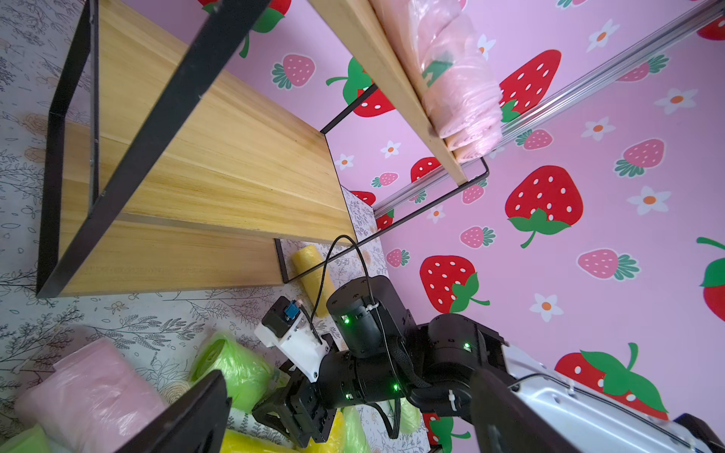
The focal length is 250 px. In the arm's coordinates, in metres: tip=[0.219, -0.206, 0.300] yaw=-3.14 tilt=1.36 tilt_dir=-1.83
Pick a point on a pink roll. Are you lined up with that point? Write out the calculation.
Pink roll: at (94, 403)
Where the gripper would land if lowered straight down: (202, 420)
Gap right in the picture: about -0.028 m
Gap up in the picture: about 0.026 m
Picture right, in the arm's axes = (cos(yaw), sin(yaw)) = (cos(-3.14), sin(-3.14)) = (-1.000, -0.002)
Picture up, in the arm's axes = (-sin(yaw), cos(yaw)) = (0.002, -1.000)
Move = gap right * picture right + gap up * picture up = -0.028 * (-1.000, -0.002) + 0.026 * (0.002, -1.000) = (0.028, -0.026) m
Target = tip + move = (0.219, -0.206) + (0.028, -0.026) = (0.247, -0.232) m
Distance to move = sqrt(0.028^2 + (-0.026)^2) = 0.038 m
Lined up (within 0.02 m)? 0.038 >= 0.02, so no
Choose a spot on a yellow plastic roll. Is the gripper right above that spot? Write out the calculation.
Yellow plastic roll: at (306, 258)
Where the gripper would land if lowered straight down: (202, 420)
Gap right in the picture: about 0.150 m
Gap up in the picture: about 0.273 m
Picture right, in the arm's axes = (cos(yaw), sin(yaw)) = (cos(-3.14), sin(-3.14)) = (-1.000, -0.002)
Picture up, in the arm's axes = (-sin(yaw), cos(yaw)) = (0.002, -1.000)
Move = gap right * picture right + gap up * picture up = 0.150 * (-1.000, -0.002) + 0.273 * (0.002, -1.000) = (-0.149, -0.273) m
Target = tip + move = (0.219, -0.206) + (-0.149, -0.273) = (0.070, -0.479) m
Distance to move = sqrt((-0.149)^2 + (-0.273)^2) = 0.311 m
Lined up (within 0.02 m)? 0.311 >= 0.02, so no
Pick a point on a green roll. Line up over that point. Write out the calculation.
Green roll: at (247, 373)
Where the gripper would land if lowered straight down: (202, 420)
Gap right in the picture: about 0.089 m
Gap up in the picture: about 0.069 m
Picture right, in the arm's axes = (cos(yaw), sin(yaw)) = (cos(-3.14), sin(-3.14)) = (-1.000, -0.002)
Picture up, in the arm's axes = (-sin(yaw), cos(yaw)) = (0.002, -1.000)
Move = gap right * picture right + gap up * picture up = 0.089 * (-1.000, -0.002) + 0.069 * (0.002, -1.000) = (-0.089, -0.069) m
Target = tip + move = (0.219, -0.206) + (-0.089, -0.069) = (0.130, -0.275) m
Distance to move = sqrt((-0.089)^2 + (-0.069)^2) = 0.113 m
Lined up before moving (within 0.02 m)? 0.113 >= 0.02, so no
